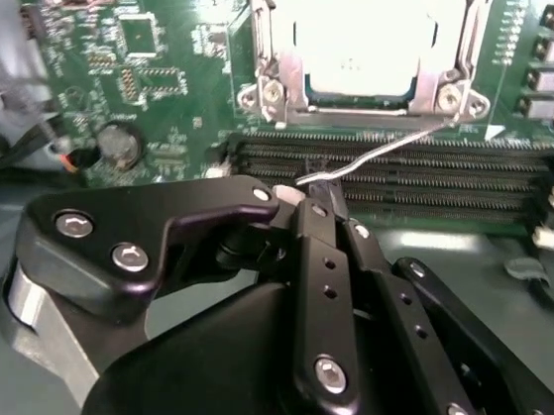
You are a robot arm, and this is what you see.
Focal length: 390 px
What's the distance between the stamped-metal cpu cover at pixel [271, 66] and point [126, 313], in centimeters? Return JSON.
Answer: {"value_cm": 11.5}
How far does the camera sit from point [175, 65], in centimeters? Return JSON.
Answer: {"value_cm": 16.8}
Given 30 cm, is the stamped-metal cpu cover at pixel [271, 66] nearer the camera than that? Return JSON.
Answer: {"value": true}
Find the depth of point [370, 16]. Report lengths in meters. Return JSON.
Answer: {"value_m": 0.136}
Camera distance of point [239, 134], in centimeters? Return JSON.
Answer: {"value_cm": 18.0}
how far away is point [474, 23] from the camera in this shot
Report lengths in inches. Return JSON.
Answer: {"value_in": 5.3}
